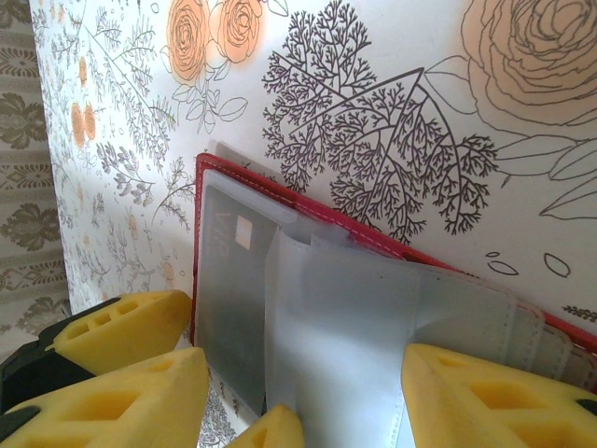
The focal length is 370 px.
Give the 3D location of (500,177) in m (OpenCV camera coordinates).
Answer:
(0.043, -0.010, 0.078)

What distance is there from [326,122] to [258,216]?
0.126 feet

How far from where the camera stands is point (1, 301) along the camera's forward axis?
0.498 metres

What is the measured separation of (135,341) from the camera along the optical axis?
182 mm

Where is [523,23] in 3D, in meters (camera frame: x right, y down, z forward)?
(0.043, -0.039, 0.070)

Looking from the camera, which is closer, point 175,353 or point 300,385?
point 175,353

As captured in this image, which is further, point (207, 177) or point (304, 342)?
point (207, 177)

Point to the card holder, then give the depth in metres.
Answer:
(373, 238), 0.102 metres

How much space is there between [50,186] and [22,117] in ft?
0.310

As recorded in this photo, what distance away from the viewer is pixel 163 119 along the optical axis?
0.632 ft

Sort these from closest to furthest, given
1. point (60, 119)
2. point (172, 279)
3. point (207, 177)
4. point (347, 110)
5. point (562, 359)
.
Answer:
point (562, 359)
point (347, 110)
point (207, 177)
point (172, 279)
point (60, 119)

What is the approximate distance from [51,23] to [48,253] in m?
0.328

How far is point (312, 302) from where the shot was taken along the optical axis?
106mm

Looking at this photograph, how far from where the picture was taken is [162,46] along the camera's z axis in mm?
180

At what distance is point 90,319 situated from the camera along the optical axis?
0.596 feet

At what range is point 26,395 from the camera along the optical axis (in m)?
0.157

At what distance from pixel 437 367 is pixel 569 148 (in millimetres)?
50

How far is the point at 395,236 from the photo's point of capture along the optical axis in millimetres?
99
